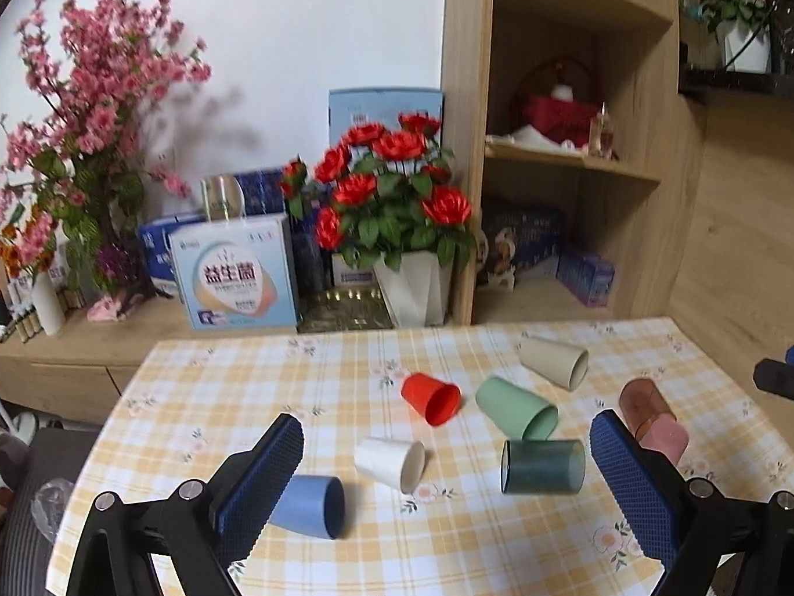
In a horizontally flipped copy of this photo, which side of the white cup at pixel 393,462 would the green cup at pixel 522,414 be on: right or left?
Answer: left
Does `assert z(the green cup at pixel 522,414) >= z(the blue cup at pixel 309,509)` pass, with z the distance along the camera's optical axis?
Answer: yes
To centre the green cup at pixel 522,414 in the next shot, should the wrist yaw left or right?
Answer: right
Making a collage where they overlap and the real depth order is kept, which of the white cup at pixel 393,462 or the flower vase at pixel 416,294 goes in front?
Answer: the white cup
